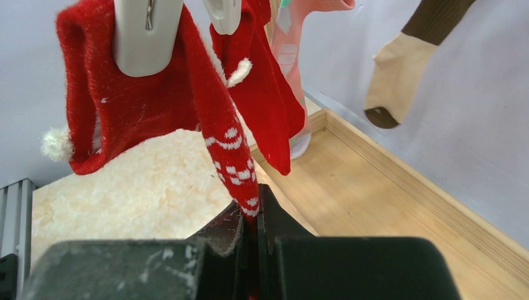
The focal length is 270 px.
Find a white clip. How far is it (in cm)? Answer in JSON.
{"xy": [146, 37], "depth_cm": 7.5}
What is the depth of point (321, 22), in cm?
63.3
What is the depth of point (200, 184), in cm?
58.2
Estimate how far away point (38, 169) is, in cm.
64.4
